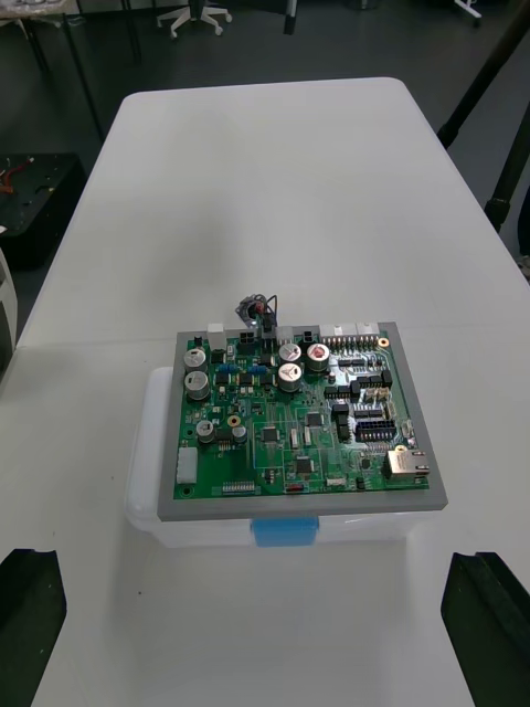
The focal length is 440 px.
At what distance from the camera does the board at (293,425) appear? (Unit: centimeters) Somewhere near 31.8 cm.
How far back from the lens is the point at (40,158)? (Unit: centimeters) Roughly 209.4 cm.
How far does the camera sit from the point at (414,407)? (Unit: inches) 12.6 in, roughly.
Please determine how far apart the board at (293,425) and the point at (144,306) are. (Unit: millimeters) Straight line: 363 mm.
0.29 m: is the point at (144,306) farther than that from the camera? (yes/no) Yes.
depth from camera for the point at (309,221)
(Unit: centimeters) Its depth is about 72.6 cm.
